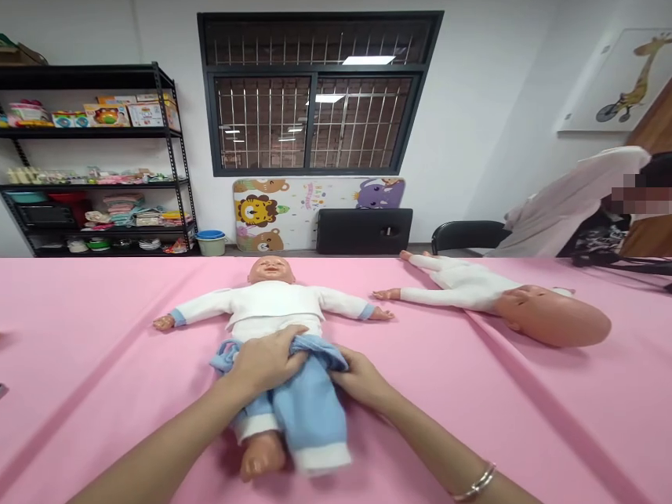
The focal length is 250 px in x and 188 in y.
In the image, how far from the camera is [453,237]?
1.487 metres

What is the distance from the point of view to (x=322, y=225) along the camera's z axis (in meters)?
2.503

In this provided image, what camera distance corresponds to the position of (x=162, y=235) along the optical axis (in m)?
1.969

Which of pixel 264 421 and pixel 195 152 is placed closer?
pixel 264 421

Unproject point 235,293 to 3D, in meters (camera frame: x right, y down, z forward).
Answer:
(-0.212, 0.119, 0.500)

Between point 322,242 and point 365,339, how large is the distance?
7.032 ft

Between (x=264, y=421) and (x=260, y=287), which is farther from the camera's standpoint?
(x=260, y=287)

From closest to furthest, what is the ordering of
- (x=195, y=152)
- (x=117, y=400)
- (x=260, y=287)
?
(x=117, y=400) < (x=260, y=287) < (x=195, y=152)

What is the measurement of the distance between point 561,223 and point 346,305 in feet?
3.329

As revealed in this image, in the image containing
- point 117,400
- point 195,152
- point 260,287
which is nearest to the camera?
point 117,400

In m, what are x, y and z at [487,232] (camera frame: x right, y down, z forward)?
(0.669, -0.126, 1.450)

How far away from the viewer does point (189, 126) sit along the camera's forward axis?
5.931ft

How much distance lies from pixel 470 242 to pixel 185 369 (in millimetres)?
1457

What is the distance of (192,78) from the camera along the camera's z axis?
5.389 ft

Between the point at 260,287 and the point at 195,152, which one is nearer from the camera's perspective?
the point at 260,287

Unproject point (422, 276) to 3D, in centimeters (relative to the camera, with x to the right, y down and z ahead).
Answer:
(23.3, 9.6, 84.2)

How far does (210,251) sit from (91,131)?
155.6 centimetres

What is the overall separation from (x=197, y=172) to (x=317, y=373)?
89.68 inches

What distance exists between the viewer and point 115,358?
13.22 inches

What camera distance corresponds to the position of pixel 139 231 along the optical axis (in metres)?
1.932

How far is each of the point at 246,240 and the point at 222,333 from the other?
1.912m

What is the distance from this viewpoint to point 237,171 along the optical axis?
6.588 feet

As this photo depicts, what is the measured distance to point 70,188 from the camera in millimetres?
1551
